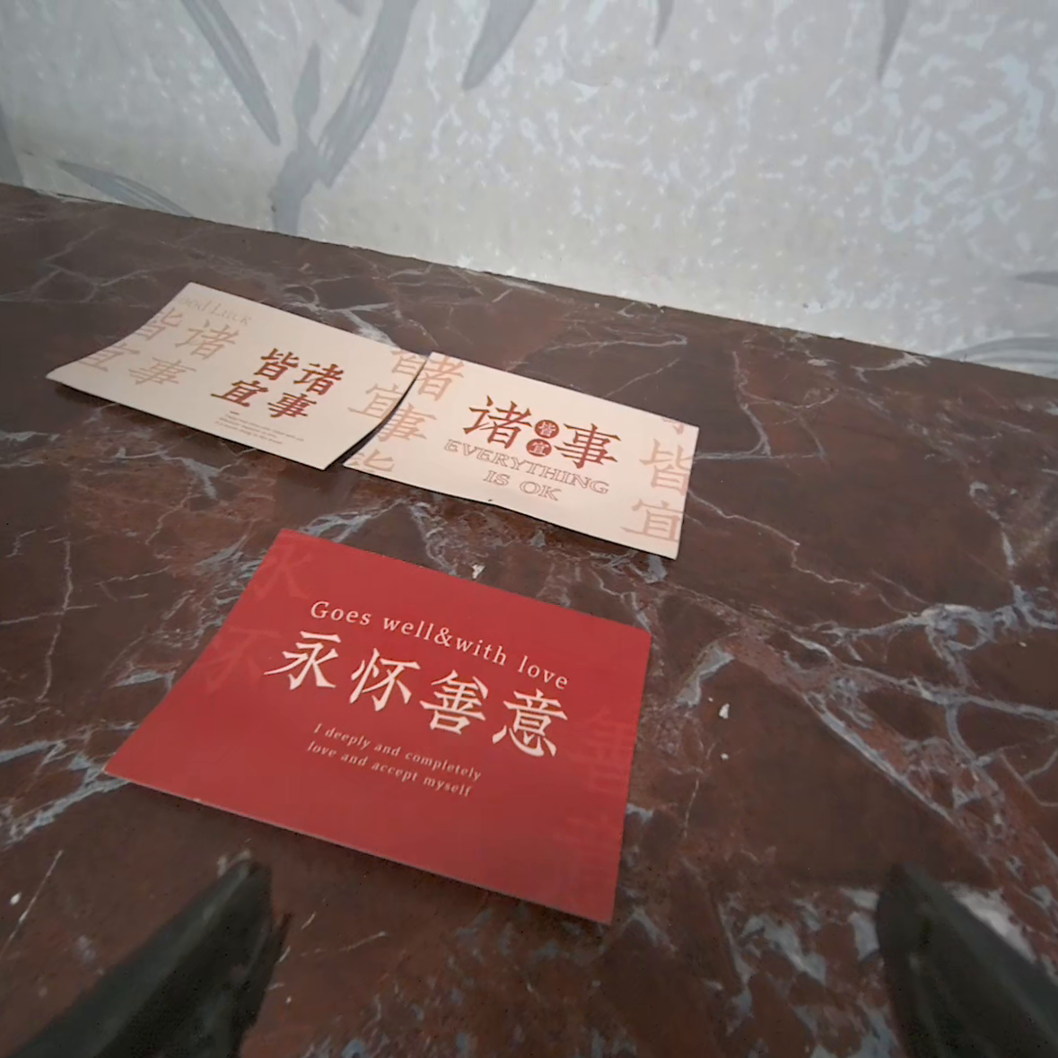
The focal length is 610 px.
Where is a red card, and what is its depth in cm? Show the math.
Location: (400, 712)
Edges: (204, 653), (628, 778)
Span in pixels = √((628 − 204)² + (778 − 653)²) = 442 px
Real span ≈ 14.3 cm
Distance from the camera = focal length × real span / span in pixels = 610 × 14.3 / 442 = 19.7 cm
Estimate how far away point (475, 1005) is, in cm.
14.8
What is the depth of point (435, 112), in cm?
38.4
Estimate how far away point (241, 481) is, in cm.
25.3
